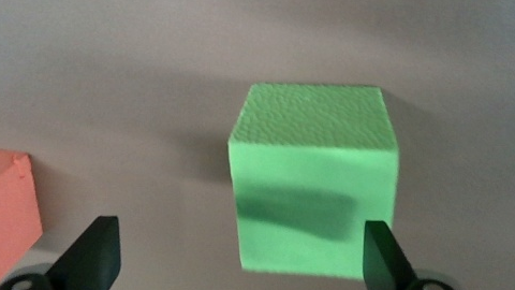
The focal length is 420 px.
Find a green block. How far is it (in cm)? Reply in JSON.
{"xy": [313, 149], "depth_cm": 14.8}
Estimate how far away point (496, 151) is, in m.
0.203
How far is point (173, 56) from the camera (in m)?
0.204
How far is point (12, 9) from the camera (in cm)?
20.4
